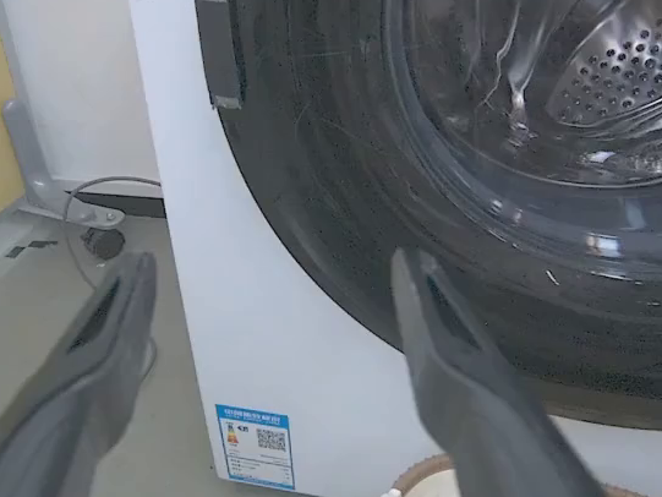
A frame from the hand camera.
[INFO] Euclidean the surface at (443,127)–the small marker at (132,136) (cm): no small marker visible
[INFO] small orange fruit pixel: no small orange fruit in this image
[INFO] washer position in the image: (257,345)
